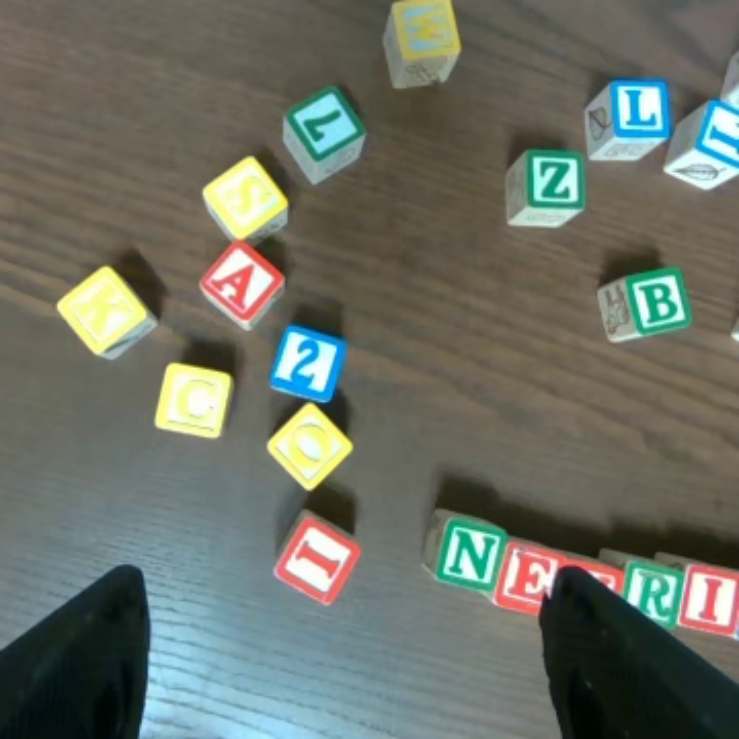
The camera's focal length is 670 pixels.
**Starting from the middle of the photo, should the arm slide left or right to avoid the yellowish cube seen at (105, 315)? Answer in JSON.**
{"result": "right"}

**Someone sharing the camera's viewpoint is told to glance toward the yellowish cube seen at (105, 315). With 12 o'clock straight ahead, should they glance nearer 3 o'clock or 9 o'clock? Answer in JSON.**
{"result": "9 o'clock"}

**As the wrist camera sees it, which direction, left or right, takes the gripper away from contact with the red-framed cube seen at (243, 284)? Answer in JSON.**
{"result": "right"}

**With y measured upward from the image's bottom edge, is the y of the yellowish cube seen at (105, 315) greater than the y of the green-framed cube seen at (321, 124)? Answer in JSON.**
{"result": "no"}

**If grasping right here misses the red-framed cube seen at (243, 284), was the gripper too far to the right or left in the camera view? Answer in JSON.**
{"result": "right"}

